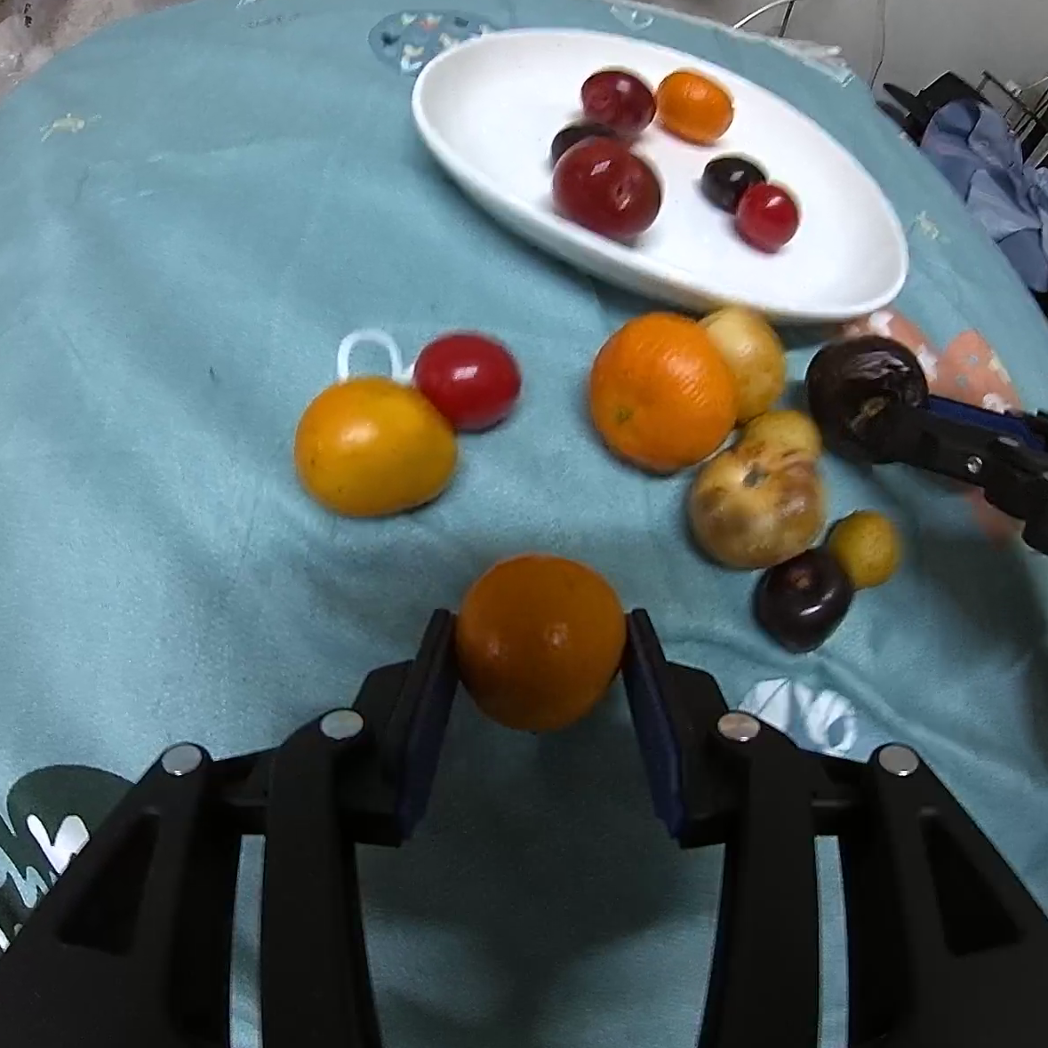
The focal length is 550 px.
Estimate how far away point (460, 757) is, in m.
0.12
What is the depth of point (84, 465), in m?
0.13
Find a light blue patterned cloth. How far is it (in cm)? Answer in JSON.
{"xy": [81, 558], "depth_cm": 12.0}
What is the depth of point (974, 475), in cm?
12.5
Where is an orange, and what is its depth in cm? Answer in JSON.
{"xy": [540, 639], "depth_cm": 10.2}
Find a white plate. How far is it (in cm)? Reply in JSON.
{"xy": [491, 105], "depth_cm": 23.2}
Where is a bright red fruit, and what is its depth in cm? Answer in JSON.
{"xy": [471, 378], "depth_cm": 14.8}
